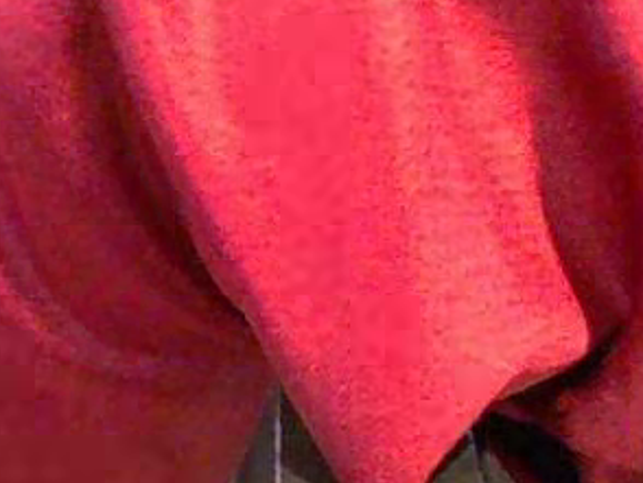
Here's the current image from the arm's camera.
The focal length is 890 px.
1. Distance of the surface at (440, 357) from the lens? Answer in cm. A rough figure will do.
8
2. Quick sanity check: the surface at (138, 455) more than 20 cm out from the camera? (Y/N)
N
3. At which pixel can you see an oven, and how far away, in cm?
no oven in view
4. red garment visible? (Y/N)
Y
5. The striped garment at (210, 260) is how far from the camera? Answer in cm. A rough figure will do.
not in view
